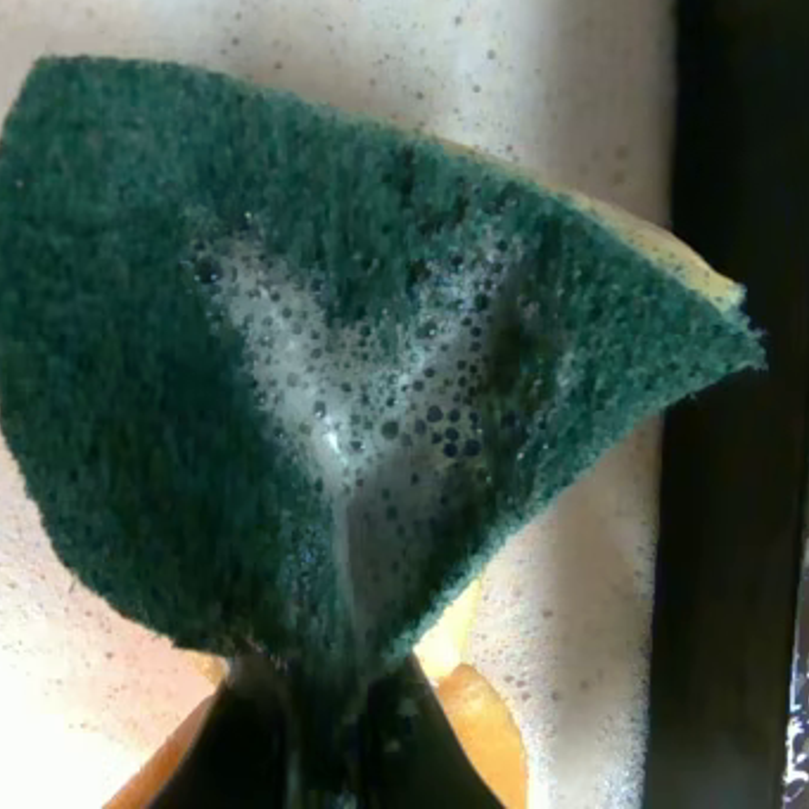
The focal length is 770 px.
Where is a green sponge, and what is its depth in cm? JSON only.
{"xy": [333, 338], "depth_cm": 8.3}
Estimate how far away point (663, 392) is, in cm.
7.8
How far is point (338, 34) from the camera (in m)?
0.116
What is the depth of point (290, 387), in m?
0.083
